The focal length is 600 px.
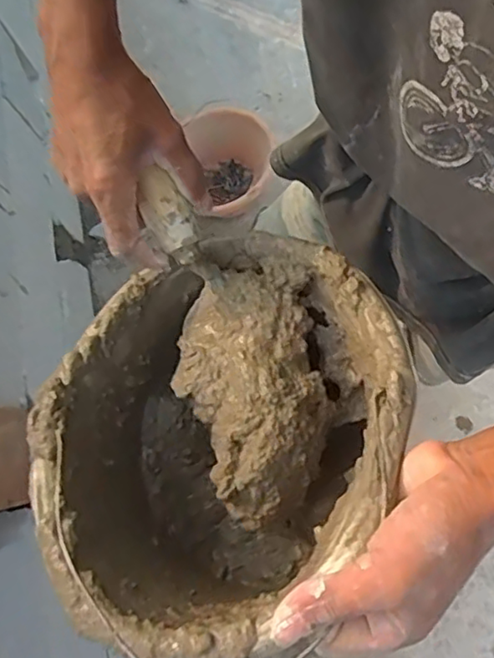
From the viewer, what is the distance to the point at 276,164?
545mm

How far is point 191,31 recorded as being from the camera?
168.3 centimetres

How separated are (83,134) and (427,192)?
21.4 cm

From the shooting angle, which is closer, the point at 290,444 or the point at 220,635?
the point at 220,635

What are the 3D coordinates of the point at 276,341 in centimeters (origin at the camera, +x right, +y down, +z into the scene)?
(2.1, 0.8, 42.1)

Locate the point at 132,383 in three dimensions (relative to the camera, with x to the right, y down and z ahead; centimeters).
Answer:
(-8.5, 4.0, 46.8)

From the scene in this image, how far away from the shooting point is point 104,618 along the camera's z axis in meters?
0.344

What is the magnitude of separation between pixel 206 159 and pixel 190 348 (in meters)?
1.205

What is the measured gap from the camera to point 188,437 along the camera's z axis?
50.2cm

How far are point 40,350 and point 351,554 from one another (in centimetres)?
87.7

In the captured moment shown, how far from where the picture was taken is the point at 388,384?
0.355 meters

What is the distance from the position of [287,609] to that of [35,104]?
1303mm

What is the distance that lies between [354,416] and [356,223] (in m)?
0.174

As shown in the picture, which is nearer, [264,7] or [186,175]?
[186,175]

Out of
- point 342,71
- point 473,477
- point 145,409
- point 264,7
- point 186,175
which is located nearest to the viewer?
point 473,477

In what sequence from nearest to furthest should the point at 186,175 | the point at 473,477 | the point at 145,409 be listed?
the point at 473,477 → the point at 186,175 → the point at 145,409

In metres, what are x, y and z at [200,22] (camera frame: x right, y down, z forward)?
(-0.141, -0.911, 1.697)

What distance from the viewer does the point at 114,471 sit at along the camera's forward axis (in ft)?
1.462

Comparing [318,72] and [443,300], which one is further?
[443,300]

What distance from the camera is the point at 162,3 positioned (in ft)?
5.590

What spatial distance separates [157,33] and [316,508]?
1584mm

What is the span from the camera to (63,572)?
36.1cm

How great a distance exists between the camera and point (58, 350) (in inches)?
45.33
